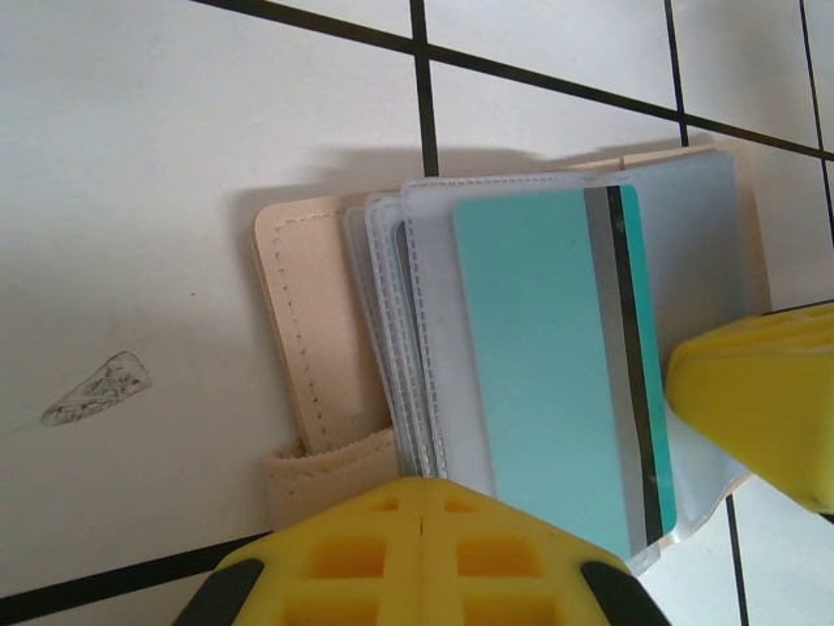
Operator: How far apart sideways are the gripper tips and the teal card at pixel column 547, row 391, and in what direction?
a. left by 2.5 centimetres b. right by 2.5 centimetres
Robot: b.
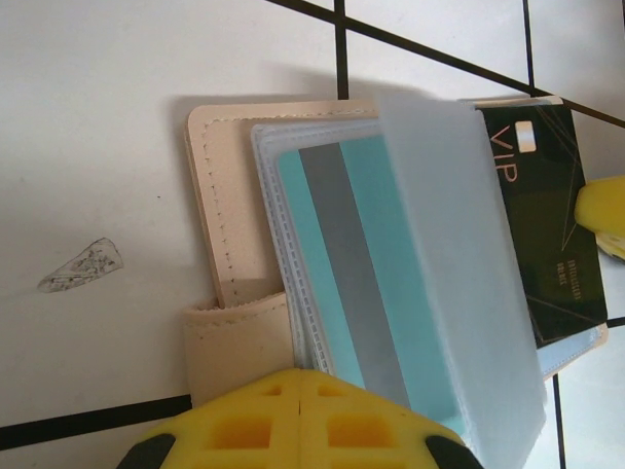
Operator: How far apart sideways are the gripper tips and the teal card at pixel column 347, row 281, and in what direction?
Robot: right by 1.1 centimetres
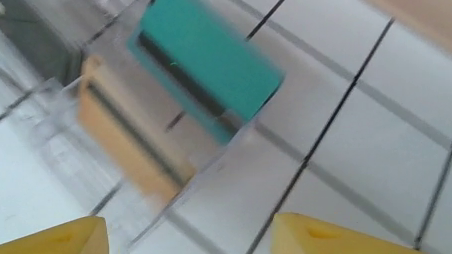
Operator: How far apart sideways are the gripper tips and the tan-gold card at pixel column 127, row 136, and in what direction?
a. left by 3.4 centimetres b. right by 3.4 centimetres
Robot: a.
